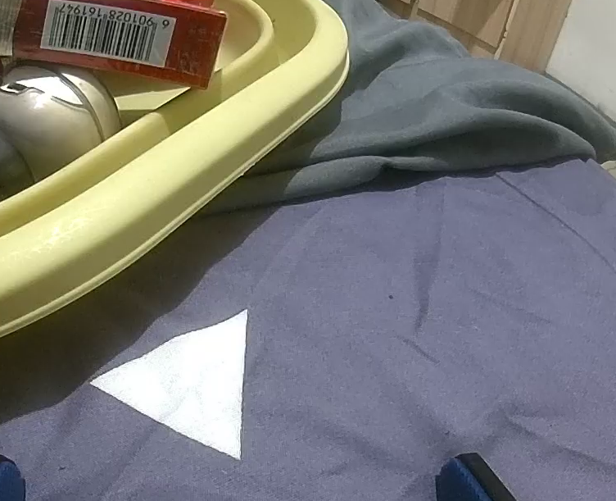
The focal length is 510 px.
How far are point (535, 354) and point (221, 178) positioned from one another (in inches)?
4.26

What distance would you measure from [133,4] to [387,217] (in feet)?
0.358

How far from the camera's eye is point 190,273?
5.73 inches

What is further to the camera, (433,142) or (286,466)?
(433,142)

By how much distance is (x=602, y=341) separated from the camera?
0.159 m

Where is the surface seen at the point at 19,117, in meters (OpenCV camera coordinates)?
(-0.076, -0.038, 0.121)

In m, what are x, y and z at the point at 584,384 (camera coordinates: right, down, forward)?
(0.090, 0.040, 0.144)

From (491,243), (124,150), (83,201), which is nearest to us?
(83,201)

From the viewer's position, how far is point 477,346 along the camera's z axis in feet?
0.485

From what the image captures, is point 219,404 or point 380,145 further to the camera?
point 380,145

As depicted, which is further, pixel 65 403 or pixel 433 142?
pixel 433 142

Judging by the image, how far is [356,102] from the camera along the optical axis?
216 mm

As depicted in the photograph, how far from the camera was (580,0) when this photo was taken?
1626 mm

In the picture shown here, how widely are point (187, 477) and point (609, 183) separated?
24.5cm

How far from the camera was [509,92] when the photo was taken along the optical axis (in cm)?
22.3

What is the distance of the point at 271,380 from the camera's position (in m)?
0.127

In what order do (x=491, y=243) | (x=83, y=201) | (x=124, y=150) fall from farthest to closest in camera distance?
1. (x=491, y=243)
2. (x=124, y=150)
3. (x=83, y=201)

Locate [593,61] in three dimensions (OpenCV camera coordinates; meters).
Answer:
(1.129, -0.743, 1.700)

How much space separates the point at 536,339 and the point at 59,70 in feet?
0.553

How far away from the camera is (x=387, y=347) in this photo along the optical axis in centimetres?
14.2

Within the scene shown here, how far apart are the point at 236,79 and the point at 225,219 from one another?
4.7cm

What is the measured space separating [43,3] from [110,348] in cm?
10.1

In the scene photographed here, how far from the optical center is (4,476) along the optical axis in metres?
0.084
